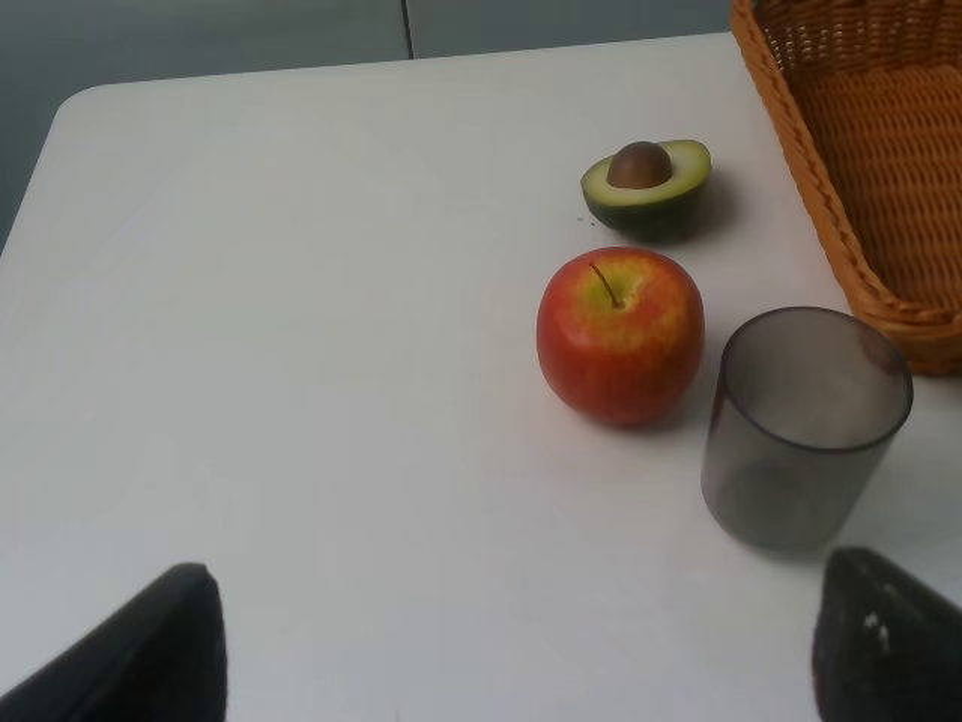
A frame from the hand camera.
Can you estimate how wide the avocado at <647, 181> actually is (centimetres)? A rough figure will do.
7
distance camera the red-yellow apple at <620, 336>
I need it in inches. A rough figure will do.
16
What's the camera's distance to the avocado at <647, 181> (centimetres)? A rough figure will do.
50
